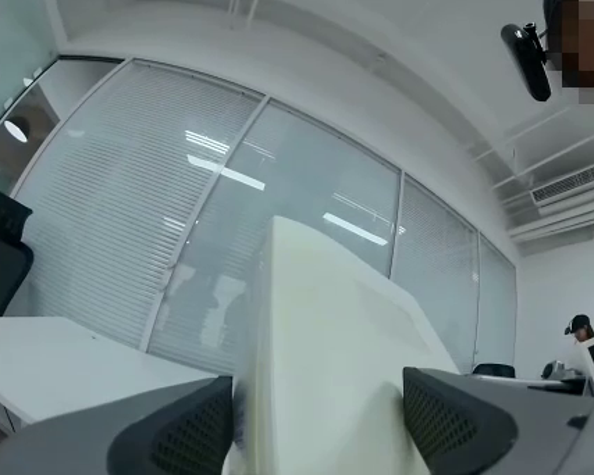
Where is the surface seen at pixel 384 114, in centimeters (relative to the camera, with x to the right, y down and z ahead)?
(73.2, -109.4, 162.6)

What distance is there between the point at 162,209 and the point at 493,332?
2.65m

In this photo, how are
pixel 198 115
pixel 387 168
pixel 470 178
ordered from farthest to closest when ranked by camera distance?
pixel 470 178 > pixel 387 168 > pixel 198 115

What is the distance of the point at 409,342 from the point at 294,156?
3.958ft

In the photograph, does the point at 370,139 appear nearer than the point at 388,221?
No

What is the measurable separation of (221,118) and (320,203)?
0.77m

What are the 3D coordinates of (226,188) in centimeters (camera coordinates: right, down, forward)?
(-34.7, -24.5, 101.1)

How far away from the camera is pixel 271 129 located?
3.987ft

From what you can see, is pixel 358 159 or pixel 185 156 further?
pixel 358 159

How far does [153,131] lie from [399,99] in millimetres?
2150

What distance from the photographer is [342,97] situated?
59.40 inches

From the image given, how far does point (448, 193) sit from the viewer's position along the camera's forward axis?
1599 millimetres

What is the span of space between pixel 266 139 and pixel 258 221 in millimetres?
519

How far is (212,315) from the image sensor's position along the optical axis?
0.81 meters

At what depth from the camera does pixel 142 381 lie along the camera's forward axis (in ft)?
1.90

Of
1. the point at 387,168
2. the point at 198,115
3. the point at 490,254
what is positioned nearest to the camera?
the point at 198,115

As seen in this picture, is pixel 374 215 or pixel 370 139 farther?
pixel 370 139

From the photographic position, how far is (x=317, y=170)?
1.22 m

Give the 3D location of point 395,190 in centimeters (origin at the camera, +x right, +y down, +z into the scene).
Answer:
(68.7, -34.3, 137.9)

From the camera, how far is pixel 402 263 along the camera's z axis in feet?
3.91

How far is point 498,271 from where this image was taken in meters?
1.60

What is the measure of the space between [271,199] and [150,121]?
32.81 inches

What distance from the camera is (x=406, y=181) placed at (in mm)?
1451
